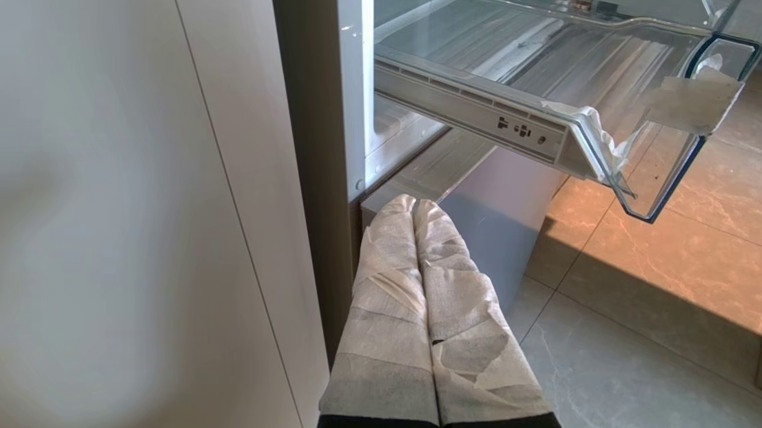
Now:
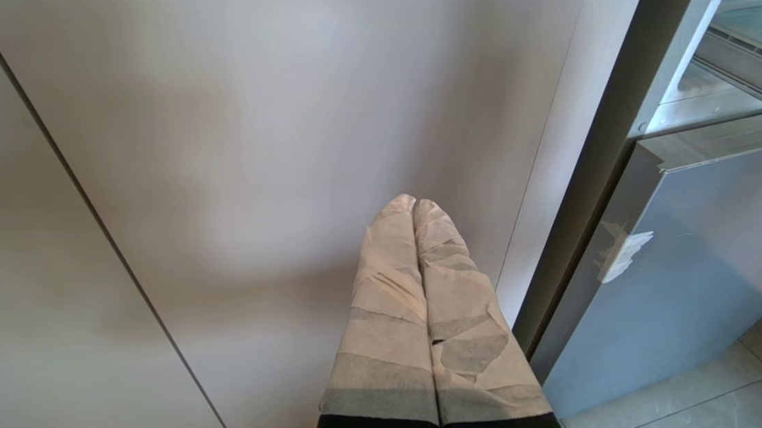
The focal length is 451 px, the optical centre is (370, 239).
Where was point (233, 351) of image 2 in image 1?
out of view
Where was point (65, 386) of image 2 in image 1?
out of view
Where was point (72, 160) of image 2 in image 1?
out of view
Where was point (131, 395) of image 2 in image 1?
out of view
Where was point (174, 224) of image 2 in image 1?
out of view
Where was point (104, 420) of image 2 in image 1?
out of view
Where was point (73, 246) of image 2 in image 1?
out of view
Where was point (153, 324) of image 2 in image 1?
out of view
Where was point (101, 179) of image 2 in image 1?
out of view
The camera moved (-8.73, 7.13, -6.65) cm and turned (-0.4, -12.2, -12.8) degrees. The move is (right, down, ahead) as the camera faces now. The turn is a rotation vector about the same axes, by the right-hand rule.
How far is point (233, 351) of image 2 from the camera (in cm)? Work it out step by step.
In image 1: out of view, so can't triangulate
Depth by eye ≈ 59.2 cm
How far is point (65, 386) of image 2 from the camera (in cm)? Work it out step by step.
In image 1: out of view, so can't triangulate
Depth by eye ≈ 52.9 cm
